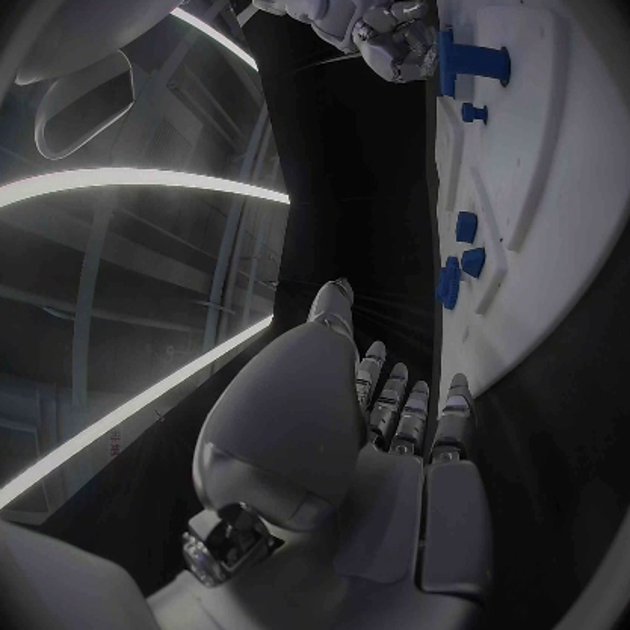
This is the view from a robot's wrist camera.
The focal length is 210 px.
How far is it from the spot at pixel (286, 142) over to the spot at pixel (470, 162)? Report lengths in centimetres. 158
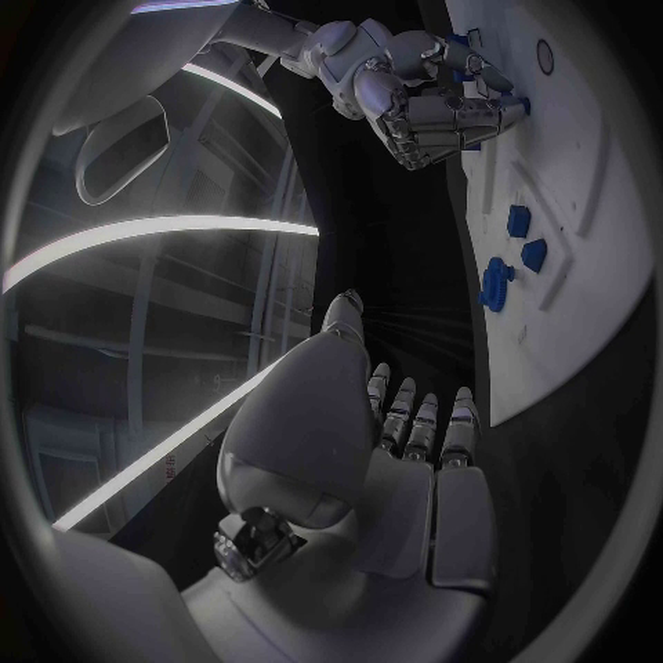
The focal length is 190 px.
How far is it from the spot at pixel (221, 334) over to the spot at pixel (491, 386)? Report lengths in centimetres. 234
